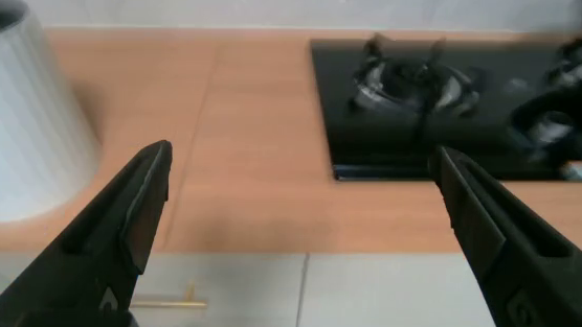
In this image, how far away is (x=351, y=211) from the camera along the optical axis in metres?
0.418

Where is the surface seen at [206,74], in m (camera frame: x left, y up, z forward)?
(0.159, 0.167, 0.633)

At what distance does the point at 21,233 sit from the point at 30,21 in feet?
0.752

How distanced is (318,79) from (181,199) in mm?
339

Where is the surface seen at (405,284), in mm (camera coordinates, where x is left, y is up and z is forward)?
(-121, -129, 369)

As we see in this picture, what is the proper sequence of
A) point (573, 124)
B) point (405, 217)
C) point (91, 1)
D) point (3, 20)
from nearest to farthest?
point (3, 20) < point (405, 217) < point (573, 124) < point (91, 1)

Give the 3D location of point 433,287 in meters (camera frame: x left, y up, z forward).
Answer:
(-0.151, -0.132, 0.369)

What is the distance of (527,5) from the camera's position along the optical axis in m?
0.808

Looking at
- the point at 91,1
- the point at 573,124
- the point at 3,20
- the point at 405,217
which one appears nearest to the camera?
the point at 3,20

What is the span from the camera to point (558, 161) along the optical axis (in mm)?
503

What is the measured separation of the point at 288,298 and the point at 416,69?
0.497 metres

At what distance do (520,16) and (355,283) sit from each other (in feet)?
2.671

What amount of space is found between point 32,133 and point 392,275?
1.304 ft

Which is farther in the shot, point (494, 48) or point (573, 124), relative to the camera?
point (494, 48)

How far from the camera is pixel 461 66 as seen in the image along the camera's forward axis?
0.687 meters

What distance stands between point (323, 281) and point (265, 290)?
0.206 ft

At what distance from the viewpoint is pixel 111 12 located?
0.760 m

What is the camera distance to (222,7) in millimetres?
764

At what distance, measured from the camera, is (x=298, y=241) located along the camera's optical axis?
38.7 cm

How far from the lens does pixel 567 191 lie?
1.513ft

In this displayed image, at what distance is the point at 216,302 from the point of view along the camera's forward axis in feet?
1.155

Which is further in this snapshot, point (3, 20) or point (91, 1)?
point (91, 1)

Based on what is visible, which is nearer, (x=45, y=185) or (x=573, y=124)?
(x=45, y=185)
